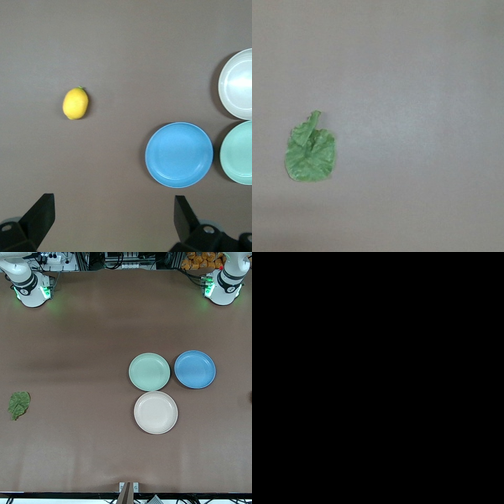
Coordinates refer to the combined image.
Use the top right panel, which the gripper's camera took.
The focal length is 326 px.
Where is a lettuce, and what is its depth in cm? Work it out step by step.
Location: (311, 152)
Edge pixels: (309, 114), (309, 181)
Span in pixels = 181 − 114 = 67 px
Physical span ≈ 13.4 cm
Distance from the camera = focal length × physical span ÷ span in pixels = 326 × 13.4 ÷ 67 = 65.2 cm
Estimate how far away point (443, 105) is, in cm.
64.0
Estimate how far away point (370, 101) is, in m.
0.642
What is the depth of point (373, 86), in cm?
64.1
